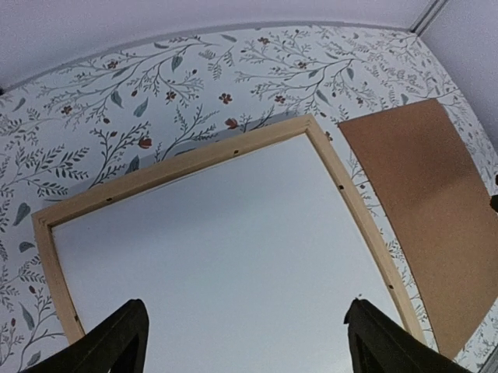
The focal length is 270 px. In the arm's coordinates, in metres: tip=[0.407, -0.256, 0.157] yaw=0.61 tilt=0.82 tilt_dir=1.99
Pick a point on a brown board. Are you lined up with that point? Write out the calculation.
Brown board: at (408, 148)
Where the gripper would land if lowered vertically: (215, 293)
Gap right in the picture ≈ 0.294 m
Gap up in the picture ≈ 0.195 m
Picture right, in the arm's axes = (cos(yaw), sin(yaw)) = (cos(0.61), sin(0.61)) = (0.820, 0.573)
Picture up, in the arm's axes = (-sin(yaw), cos(yaw)) = (-0.573, 0.820)
Move = gap right × picture right + gap up × picture up = 0.294 × (0.820, 0.573) + 0.195 × (-0.573, 0.820) = (0.129, 0.328) m
Target = tip + move = (0.407, -0.256) + (0.129, 0.328) = (0.536, 0.072) m
Distance to move = √(0.129² + 0.328²) = 0.352 m
Lined up (within 0.02 m)? 0.352 ≥ 0.02, so no
